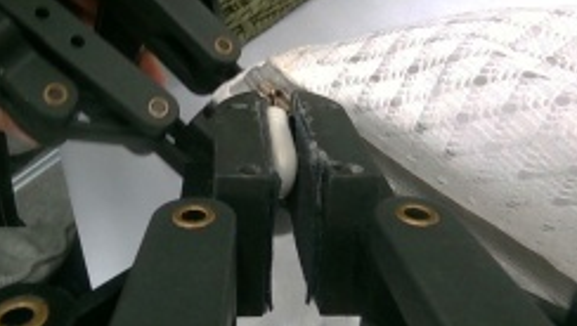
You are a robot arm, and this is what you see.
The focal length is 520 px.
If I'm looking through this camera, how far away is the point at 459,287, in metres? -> 0.059 metres
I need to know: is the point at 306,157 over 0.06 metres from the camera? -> yes
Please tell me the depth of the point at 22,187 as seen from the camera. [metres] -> 1.182 metres
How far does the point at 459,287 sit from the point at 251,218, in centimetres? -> 3.1 centimetres
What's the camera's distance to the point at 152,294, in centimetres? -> 5.5 centimetres
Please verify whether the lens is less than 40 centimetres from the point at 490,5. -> yes
